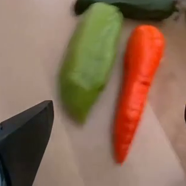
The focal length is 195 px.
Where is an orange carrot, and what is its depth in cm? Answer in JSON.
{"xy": [138, 85], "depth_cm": 19.2}
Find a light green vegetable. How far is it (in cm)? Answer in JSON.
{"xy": [89, 58], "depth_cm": 17.5}
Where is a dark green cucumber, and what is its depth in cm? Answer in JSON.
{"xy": [127, 1], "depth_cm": 22.8}
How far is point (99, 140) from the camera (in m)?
0.192
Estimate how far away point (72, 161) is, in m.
0.181
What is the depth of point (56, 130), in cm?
19.0
